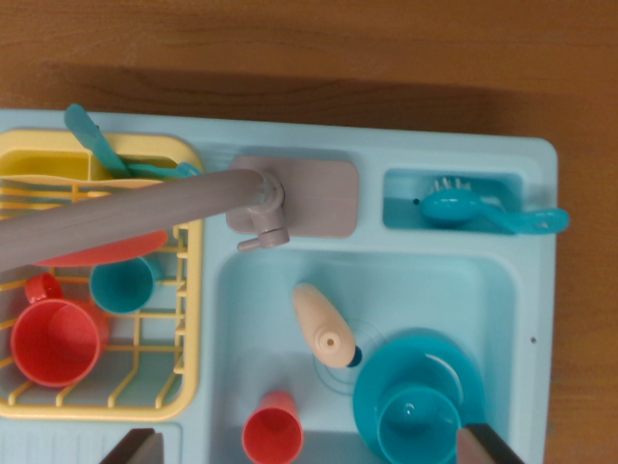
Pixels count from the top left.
(1) i need the depth for the detergent at pixel (321, 324)
No need to be exact.
Solution: 37 centimetres or so.
(2) Compute the norm of the vector from the surface at (404, 96) to the glossy pale-blue plastic toy sink at pixel (526, 291). No need to be exact.
Solution: They're about 19 centimetres apart.
(3) Determine whether the surface at (507, 419) is positioned farther from the camera than the surface at (28, 21). Reply YES or NO.
Solution: NO.
(4) Report the depth value at the glossy pale-blue plastic toy sink at pixel (526, 291). No need to be exact.
Solution: It's 39 centimetres away.
(5) So how far away from us is the plate at pixel (376, 379) in this picture? No need to be exact.
Solution: Somewhere near 43 centimetres.
(6) Guess how far the surface at (309, 148) is from the lens. No need to be exact.
Solution: 39 centimetres or so.
(7) Estimate depth: the surface at (404, 96). No need to be exact.
Solution: About 49 centimetres.
(8) what is distance of the surface at (424, 353) to the camera
No need to be exact.
Solution: 44 centimetres, roughly.
